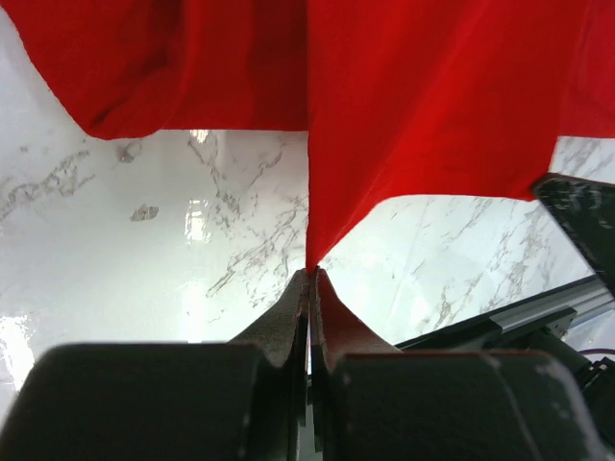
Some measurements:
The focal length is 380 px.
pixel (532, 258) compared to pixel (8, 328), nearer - pixel (8, 328)
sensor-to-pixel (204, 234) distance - 17.1 cm
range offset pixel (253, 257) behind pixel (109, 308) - 2.7 cm
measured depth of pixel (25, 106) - 11.6 cm
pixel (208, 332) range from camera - 20.1 cm
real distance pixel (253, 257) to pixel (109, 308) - 6.9 cm
